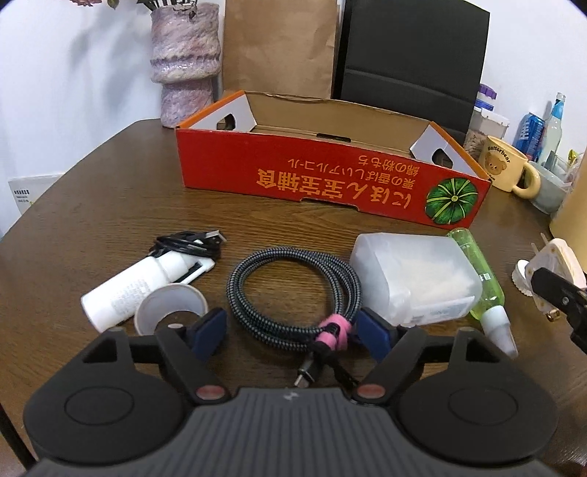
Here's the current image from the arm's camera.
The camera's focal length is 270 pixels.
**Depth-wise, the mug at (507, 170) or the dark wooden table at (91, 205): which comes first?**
The dark wooden table is closer.

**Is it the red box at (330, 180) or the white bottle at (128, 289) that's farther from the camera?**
It would be the red box.

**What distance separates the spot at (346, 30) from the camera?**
I'd say 34.7cm.

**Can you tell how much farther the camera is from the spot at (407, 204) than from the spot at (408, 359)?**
Close to 18.7cm.

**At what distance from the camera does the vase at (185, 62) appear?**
I'd say 36.3cm.

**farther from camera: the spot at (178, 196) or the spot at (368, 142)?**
The spot at (368, 142).

